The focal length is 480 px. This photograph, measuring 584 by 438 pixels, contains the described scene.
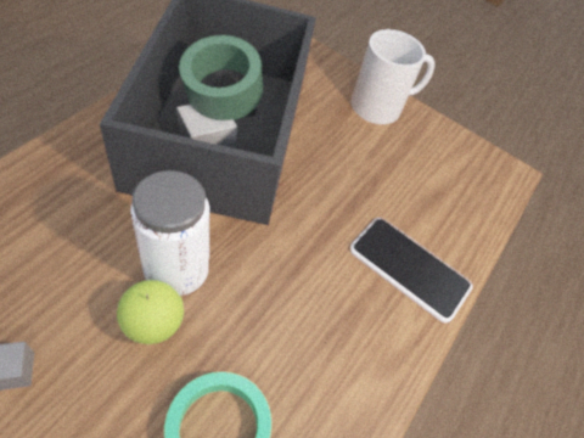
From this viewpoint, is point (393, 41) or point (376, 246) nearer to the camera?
point (376, 246)

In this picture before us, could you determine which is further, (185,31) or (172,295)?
(185,31)

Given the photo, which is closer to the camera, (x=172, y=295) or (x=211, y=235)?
(x=172, y=295)

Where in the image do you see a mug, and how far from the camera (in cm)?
(387, 78), 70.9 cm

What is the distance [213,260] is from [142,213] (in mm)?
161

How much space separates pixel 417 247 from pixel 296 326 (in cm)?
20.2

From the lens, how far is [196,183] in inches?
18.77

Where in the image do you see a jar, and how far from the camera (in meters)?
(172, 229), 0.449 meters

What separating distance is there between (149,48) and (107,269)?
11.00 inches

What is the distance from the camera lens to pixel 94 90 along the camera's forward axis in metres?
1.781

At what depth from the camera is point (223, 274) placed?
1.920 feet

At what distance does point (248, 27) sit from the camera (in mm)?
736

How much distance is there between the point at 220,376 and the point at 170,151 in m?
0.251

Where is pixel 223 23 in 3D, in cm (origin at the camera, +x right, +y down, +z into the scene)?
(-10.3, -29.5, 73.9)

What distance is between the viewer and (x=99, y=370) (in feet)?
1.648

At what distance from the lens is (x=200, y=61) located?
0.659 m

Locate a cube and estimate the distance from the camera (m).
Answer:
[7,366], 0.461 m

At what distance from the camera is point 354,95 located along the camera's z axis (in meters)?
0.781

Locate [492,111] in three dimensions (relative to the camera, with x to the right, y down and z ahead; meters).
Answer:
(0.872, -0.468, 2.068)

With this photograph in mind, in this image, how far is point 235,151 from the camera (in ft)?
1.772
